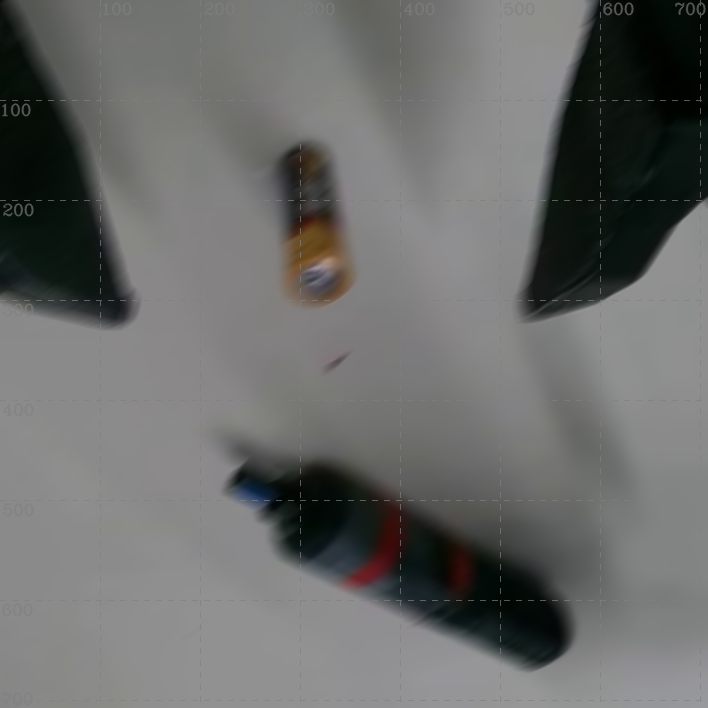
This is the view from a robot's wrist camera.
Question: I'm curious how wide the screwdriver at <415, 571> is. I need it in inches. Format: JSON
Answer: {"estimate_in": 1.4}

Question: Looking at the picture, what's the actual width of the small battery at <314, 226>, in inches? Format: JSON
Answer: {"estimate_in": 0.5}

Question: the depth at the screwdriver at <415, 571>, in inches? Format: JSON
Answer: {"estimate_in": 8.7}

